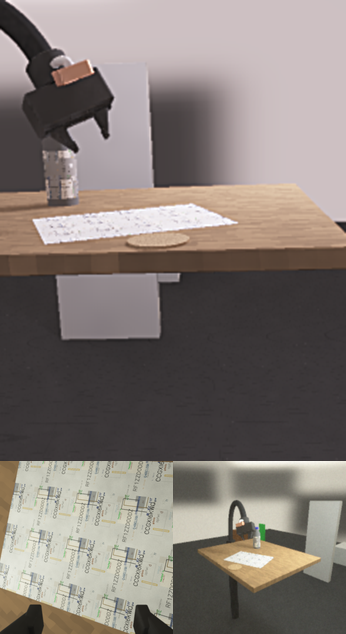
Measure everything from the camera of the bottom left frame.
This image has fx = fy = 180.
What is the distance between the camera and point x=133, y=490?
Approximately 22.2 cm.
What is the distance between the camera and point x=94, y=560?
Approximately 23.5 cm.
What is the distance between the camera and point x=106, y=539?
Approximately 23.1 cm.
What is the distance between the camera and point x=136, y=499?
Approximately 22.1 cm.
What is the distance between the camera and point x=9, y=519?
Approximately 28.4 cm.
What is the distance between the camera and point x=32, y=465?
Approximately 27.4 cm.
